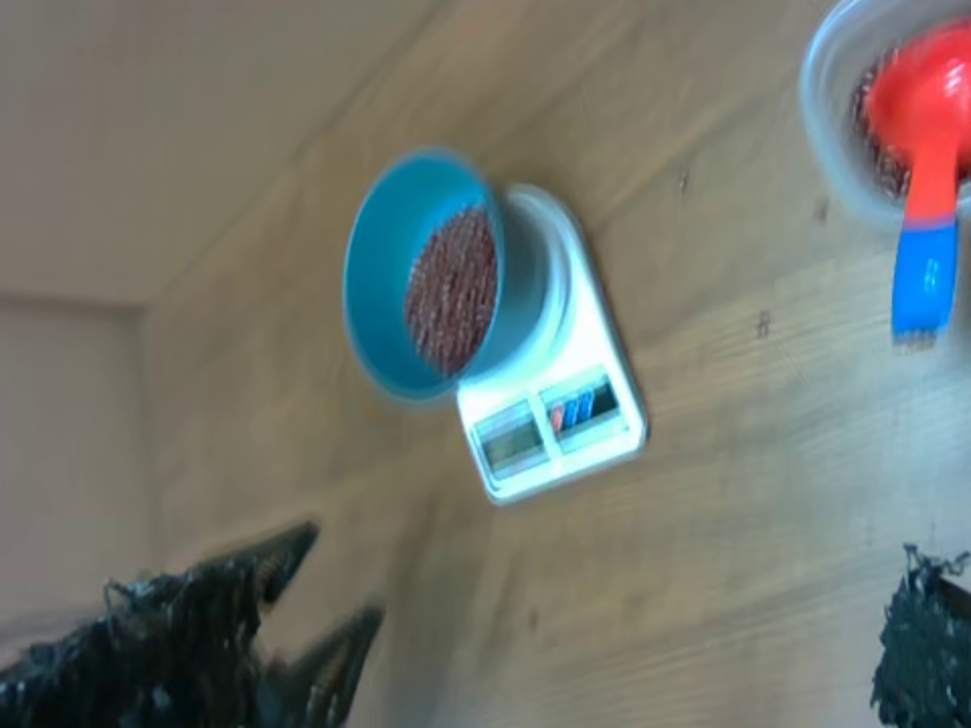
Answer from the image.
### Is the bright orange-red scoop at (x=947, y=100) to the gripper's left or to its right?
Right

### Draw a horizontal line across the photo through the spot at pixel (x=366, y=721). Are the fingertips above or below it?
Above

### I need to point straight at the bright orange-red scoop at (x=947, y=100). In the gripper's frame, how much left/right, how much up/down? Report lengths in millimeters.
167 millimeters to the right, then 56 millimeters up

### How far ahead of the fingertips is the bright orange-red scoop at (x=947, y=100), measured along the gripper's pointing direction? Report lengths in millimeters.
246 millimeters

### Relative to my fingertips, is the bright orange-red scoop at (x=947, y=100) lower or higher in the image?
Higher

